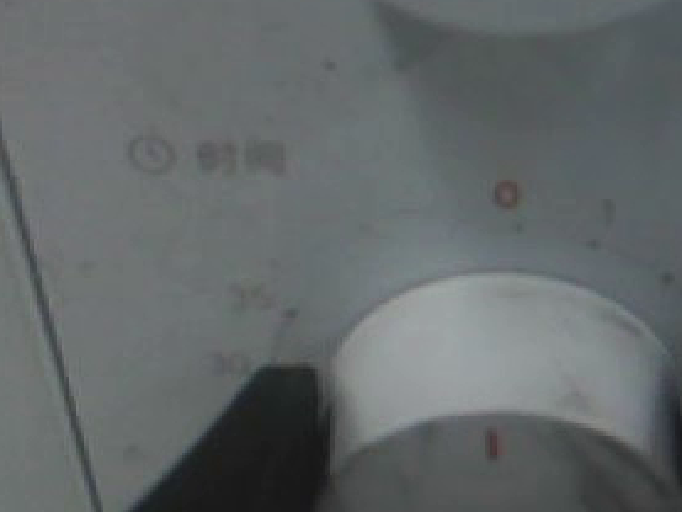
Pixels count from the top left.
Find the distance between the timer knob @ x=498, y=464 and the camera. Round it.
Around 11 cm
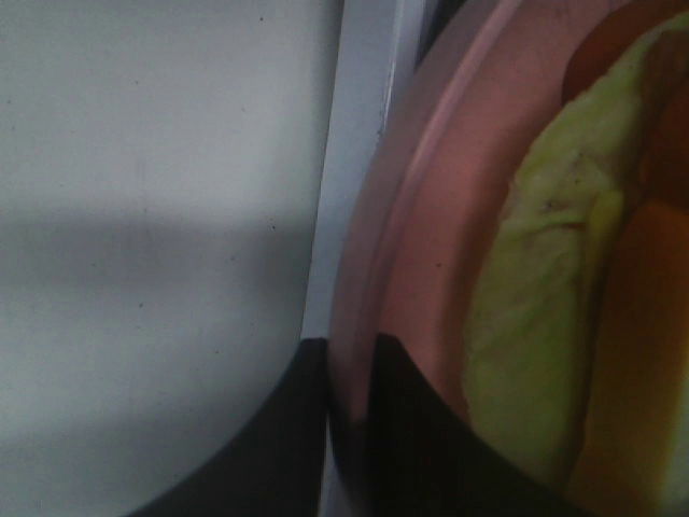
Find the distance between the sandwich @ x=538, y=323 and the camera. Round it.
Around 12 cm
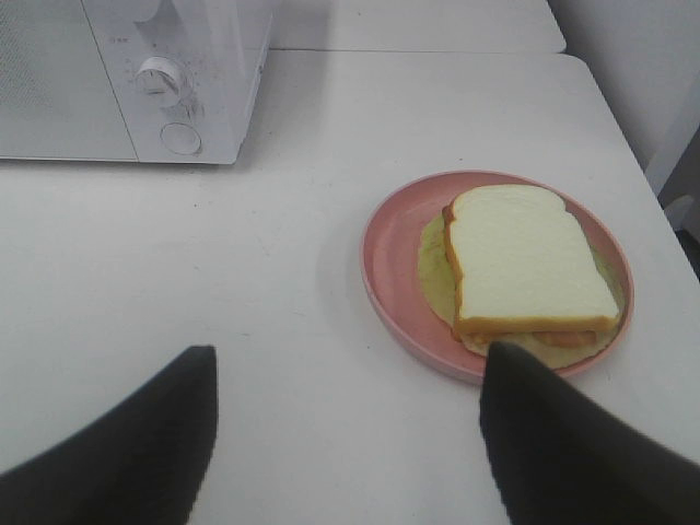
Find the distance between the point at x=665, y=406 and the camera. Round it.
Around 38 cm
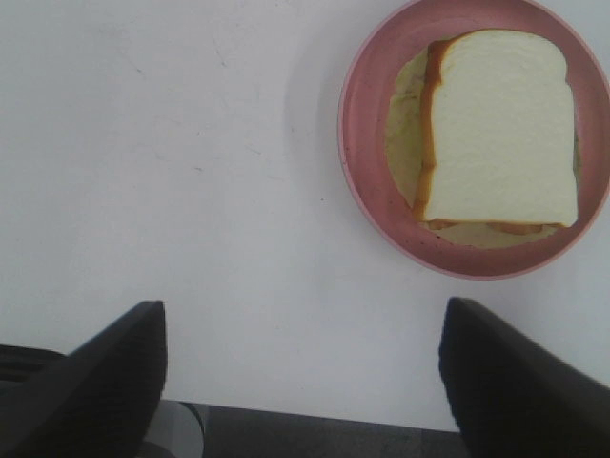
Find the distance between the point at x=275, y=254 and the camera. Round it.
Around 35 cm
